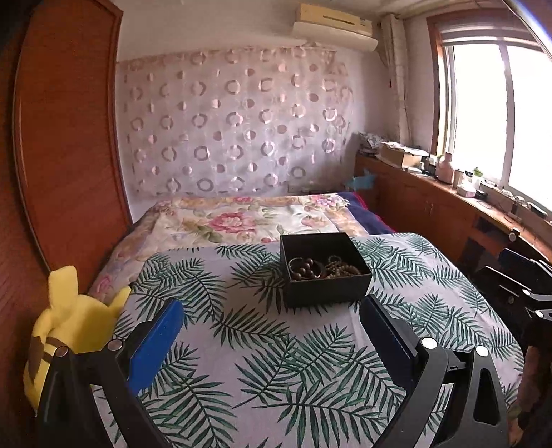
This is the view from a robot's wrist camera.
Question: depth from camera for pixel [269, 355]
Give it in cm.
Answer: 24

Question: depth from camera for pixel [226, 201]
Give it in cm.
Answer: 145

Question: depth from camera for the jewelry box @ [324, 270]
Give it in cm.
Answer: 37

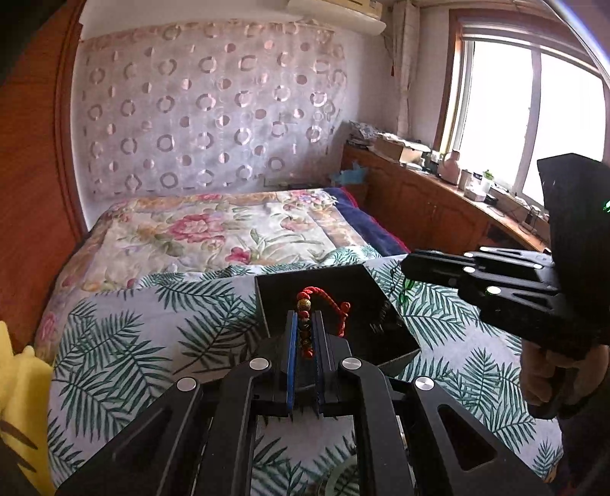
Question: depth from camera for pixel [211, 293]
Give it in cm.
Answer: 28

Question: depth from camera for the palm-leaf bedspread @ [153, 328]
Give it in cm.
Answer: 22

Question: depth from camera for pixel [324, 59]
Give it in cm.
Answer: 145

